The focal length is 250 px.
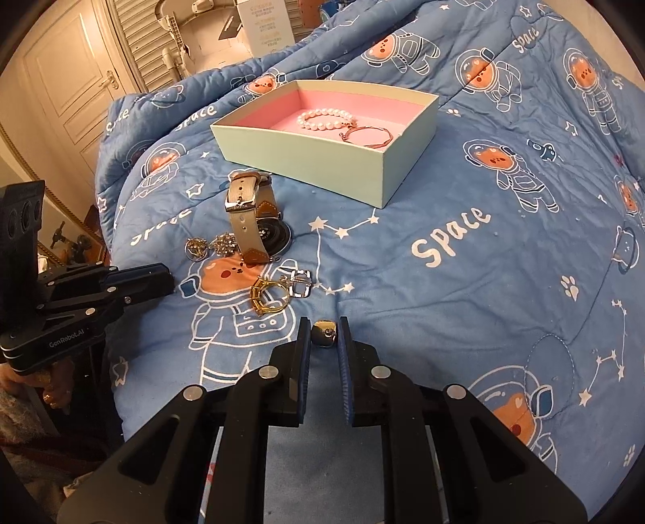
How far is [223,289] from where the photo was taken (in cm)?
15.4

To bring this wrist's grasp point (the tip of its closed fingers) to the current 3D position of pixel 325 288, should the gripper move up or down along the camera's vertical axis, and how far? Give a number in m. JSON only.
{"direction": "up", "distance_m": 0.020}

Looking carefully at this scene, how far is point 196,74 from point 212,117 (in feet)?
0.327

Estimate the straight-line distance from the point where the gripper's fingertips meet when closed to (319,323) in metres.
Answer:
0.007

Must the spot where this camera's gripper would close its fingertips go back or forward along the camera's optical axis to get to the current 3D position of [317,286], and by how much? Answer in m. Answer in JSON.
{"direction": "forward", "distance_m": 0.019}

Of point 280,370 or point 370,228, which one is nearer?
point 280,370

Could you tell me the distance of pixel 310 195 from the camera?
0.643 feet

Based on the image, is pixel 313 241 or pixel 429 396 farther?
pixel 313 241

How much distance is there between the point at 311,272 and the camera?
154 millimetres

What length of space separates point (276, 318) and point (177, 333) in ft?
0.226

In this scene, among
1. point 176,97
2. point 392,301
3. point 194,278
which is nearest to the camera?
point 392,301

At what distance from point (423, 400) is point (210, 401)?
0.066 m

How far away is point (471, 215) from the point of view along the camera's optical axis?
158 millimetres

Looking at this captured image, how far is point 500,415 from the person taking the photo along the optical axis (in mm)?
85

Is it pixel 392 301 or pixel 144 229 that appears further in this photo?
pixel 144 229

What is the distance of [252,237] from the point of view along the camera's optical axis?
0.145 meters

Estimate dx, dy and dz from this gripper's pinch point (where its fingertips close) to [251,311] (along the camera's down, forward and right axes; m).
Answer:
(-0.006, 0.014, -0.044)

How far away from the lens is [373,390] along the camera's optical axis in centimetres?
7.1

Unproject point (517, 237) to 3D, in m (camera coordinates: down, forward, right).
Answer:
(-0.017, 0.140, 0.143)

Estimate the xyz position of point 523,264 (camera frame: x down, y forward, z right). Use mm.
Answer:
(3, 128, 137)

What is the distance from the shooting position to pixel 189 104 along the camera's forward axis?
0.972 ft

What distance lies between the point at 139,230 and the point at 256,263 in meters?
0.154

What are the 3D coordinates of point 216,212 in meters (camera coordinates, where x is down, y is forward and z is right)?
(-0.042, 0.203, -0.094)

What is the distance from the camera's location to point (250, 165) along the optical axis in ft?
0.775

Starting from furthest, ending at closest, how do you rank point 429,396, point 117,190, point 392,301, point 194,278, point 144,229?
point 117,190 > point 144,229 > point 194,278 > point 392,301 > point 429,396

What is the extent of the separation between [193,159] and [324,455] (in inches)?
12.79

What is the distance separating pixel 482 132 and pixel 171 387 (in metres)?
0.385
